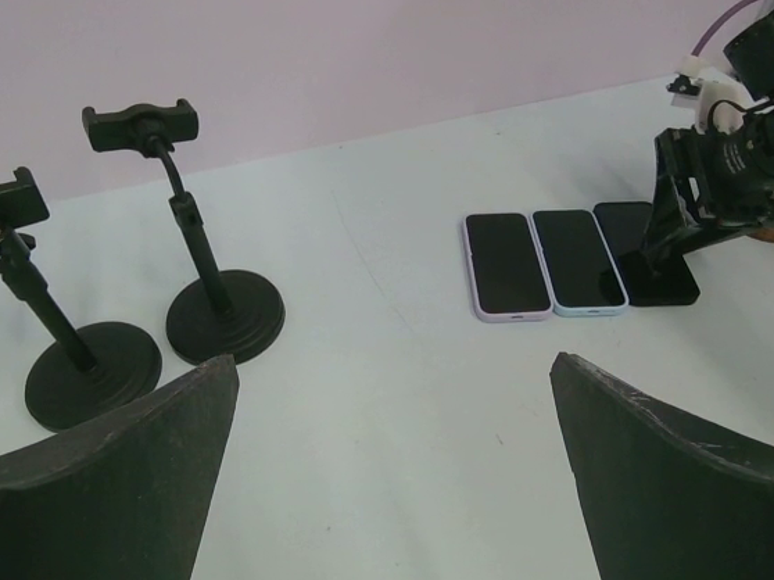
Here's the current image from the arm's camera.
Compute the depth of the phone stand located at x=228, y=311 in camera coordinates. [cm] Close to 51.4 centimeters.
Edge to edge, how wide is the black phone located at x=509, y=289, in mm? Best guess: 76 millimeters.
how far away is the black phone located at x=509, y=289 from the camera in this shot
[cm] About 54.4 centimeters.
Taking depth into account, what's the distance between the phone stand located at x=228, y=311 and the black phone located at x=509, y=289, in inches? The distance is about 10.8 inches.
